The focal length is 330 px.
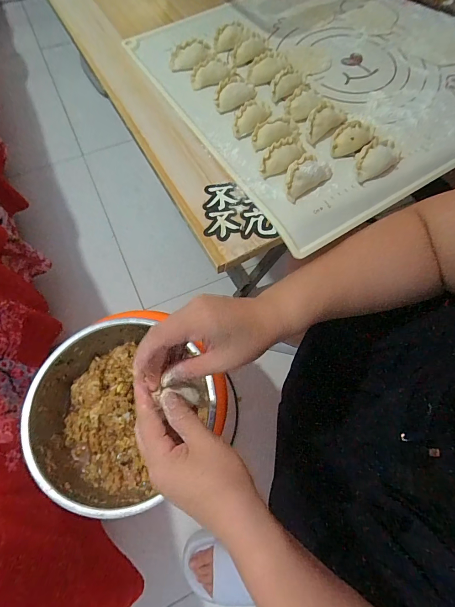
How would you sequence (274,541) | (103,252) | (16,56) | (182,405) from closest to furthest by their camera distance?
(274,541)
(182,405)
(103,252)
(16,56)

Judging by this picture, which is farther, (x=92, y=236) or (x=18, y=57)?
(x=18, y=57)

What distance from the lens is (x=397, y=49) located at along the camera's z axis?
1.470 feet

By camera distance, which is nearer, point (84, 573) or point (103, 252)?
point (84, 573)

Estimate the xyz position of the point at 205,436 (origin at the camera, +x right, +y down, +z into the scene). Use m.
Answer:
(-0.017, 0.107, 0.264)

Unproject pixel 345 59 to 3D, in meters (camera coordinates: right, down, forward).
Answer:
(0.155, -0.322, 0.435)

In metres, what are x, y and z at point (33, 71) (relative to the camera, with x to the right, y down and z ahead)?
(-0.737, -0.878, 1.249)

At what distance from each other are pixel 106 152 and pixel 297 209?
38.38 inches

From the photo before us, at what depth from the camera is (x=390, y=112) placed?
396 millimetres

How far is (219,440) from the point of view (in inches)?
10.40

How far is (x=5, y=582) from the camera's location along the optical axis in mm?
385

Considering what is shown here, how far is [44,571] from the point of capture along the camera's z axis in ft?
1.424

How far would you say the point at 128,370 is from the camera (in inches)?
18.21

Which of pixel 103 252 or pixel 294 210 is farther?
pixel 103 252

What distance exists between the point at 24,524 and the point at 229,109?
0.600 meters

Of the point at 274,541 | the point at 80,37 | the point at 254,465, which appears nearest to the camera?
the point at 274,541

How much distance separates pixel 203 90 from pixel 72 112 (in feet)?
3.449

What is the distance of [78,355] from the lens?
456mm

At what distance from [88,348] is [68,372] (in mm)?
42

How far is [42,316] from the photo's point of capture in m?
0.678

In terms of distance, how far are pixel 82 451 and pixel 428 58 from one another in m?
0.693

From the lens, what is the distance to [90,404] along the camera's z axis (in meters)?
0.442

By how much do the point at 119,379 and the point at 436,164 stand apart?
0.474 metres
